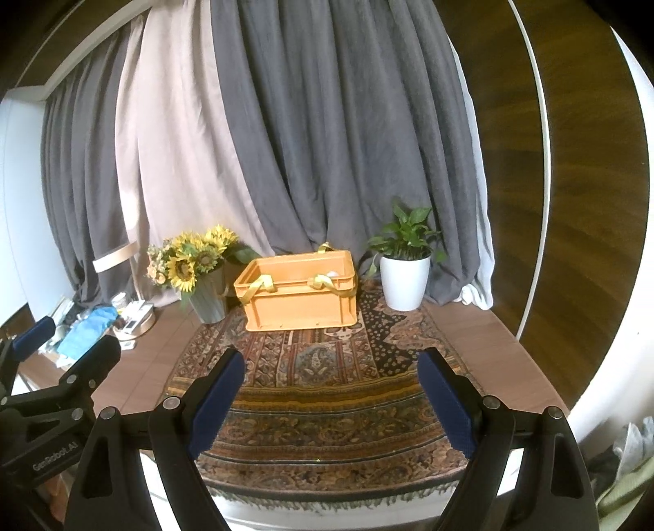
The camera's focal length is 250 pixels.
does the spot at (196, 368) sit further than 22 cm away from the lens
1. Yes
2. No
1
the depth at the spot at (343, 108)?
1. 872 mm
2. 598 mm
2
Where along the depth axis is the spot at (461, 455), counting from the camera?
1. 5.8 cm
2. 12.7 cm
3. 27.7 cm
3
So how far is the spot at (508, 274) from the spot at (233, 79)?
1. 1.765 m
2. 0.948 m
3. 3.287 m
2
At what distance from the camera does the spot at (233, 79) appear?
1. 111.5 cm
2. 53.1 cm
2
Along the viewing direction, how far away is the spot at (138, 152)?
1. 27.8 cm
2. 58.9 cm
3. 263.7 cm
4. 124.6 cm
2
